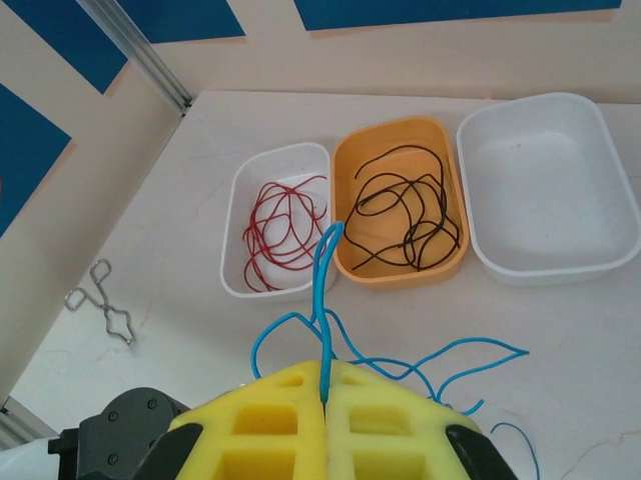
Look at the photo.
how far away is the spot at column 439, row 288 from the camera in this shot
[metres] about 0.496 metres
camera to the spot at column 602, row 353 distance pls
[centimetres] about 40.5 centimetres
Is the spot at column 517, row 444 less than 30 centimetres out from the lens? no
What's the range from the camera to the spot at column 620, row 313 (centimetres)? about 41.5 centimetres
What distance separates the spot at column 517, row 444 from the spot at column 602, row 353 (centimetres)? about 13.0 centimetres
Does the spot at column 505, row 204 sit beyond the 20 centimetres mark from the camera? yes
